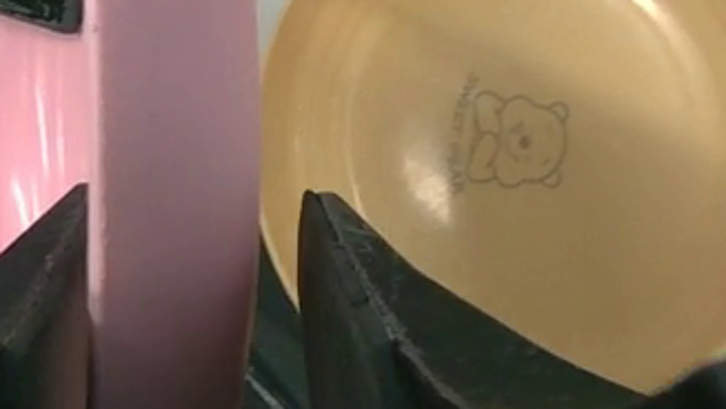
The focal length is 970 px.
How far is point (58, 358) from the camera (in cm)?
9.9
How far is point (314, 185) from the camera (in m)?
0.388
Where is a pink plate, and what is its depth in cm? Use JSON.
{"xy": [121, 98], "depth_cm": 11.2}
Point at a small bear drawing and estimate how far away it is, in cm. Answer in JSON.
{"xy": [520, 138], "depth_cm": 34.5}
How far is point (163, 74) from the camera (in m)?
0.115
